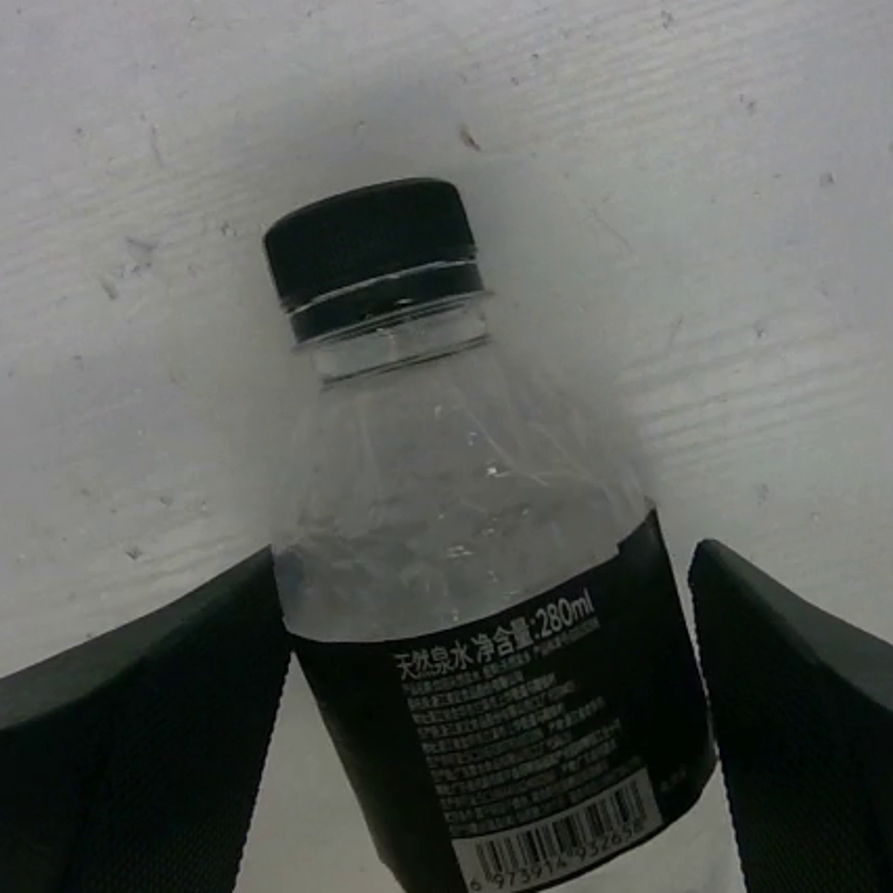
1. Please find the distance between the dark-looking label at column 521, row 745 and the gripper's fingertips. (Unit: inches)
1.6 inches
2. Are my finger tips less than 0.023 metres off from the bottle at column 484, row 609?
no
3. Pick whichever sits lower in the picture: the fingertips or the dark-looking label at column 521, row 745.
the dark-looking label at column 521, row 745
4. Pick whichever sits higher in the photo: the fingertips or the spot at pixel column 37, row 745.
the fingertips
